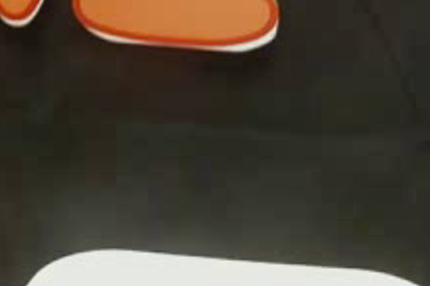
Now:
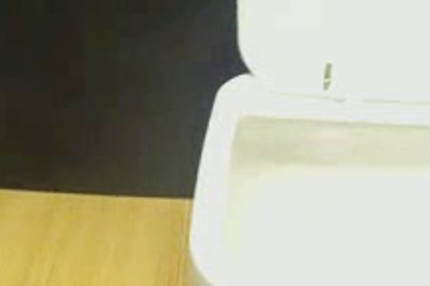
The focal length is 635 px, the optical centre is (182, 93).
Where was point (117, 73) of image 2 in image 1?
[2, 214]
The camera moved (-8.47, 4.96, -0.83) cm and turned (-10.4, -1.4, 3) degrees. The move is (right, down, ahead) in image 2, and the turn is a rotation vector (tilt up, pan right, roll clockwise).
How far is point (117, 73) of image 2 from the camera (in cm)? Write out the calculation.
In image 1: (2, 214)
Lens distortion: too large to triangulate
Depth by eye ≈ 56.7 cm
